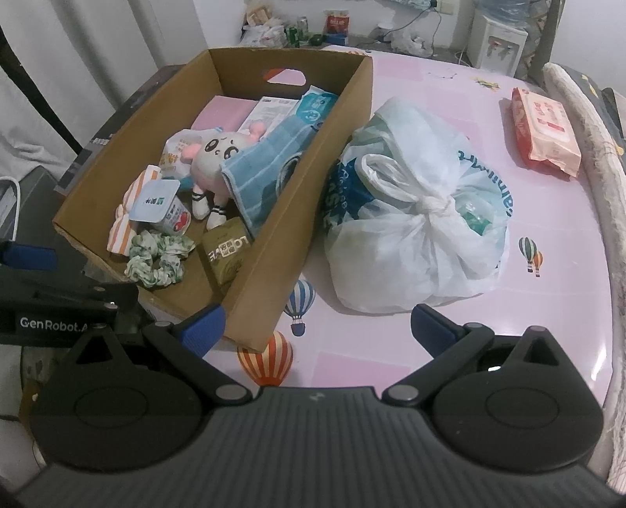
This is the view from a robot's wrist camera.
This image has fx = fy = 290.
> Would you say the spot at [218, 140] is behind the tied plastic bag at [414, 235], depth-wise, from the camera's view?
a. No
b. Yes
b
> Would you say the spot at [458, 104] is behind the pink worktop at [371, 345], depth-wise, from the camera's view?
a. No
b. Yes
b
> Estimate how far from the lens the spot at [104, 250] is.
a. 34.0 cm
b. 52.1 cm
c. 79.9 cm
a
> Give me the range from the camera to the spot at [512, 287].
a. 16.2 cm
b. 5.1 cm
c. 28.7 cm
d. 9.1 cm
c
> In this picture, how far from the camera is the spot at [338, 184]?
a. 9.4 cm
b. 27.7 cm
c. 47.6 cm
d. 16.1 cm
b
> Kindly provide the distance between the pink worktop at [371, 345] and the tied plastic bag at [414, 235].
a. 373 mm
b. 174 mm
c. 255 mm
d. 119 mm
d
